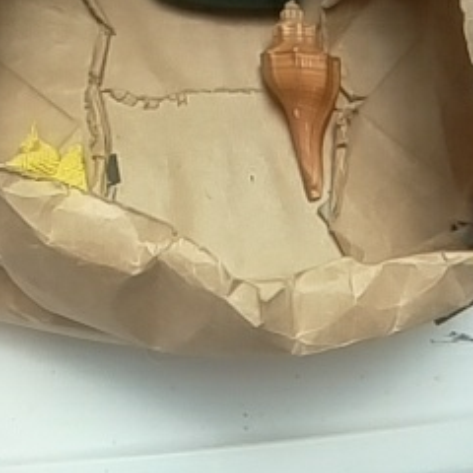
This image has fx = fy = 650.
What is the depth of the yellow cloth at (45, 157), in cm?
30.6
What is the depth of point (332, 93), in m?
0.280
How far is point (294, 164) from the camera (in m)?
0.295
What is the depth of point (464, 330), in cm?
28.6
